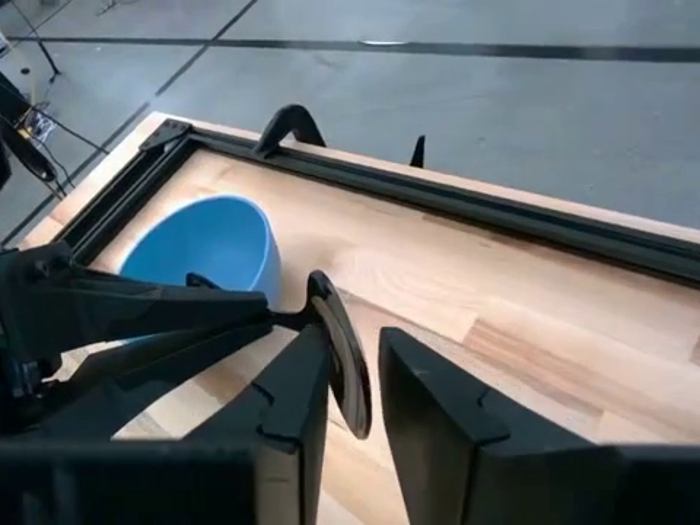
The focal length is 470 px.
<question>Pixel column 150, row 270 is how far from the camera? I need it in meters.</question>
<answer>0.409 m</answer>
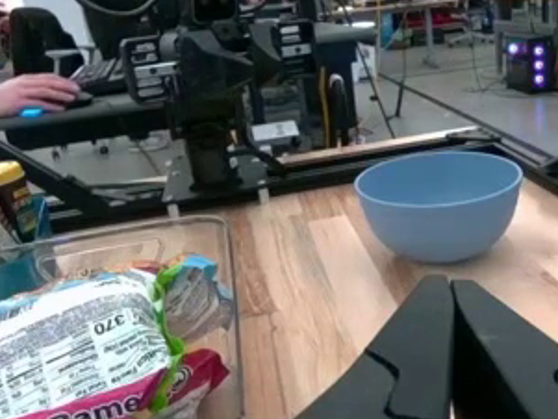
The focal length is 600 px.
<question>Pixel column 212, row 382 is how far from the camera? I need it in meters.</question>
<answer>0.325 m</answer>
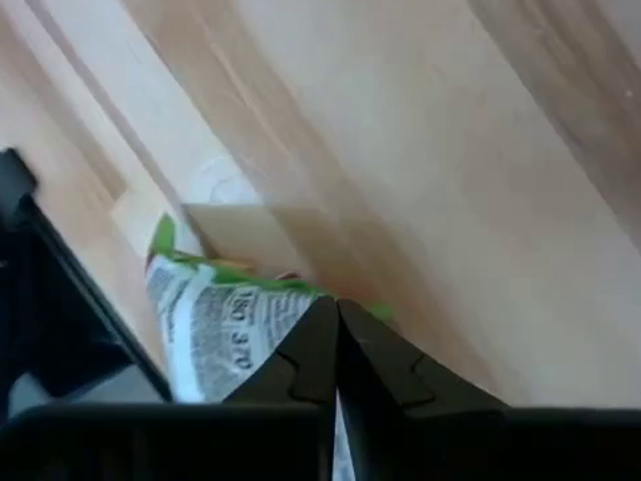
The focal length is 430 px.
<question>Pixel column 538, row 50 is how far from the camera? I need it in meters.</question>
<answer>0.102 m</answer>
